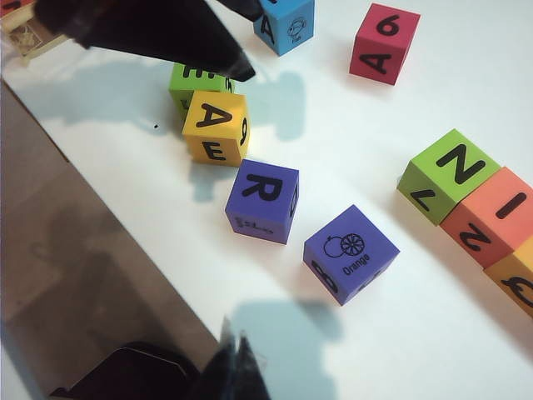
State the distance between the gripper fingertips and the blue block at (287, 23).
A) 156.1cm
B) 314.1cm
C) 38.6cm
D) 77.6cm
C) 38.6cm
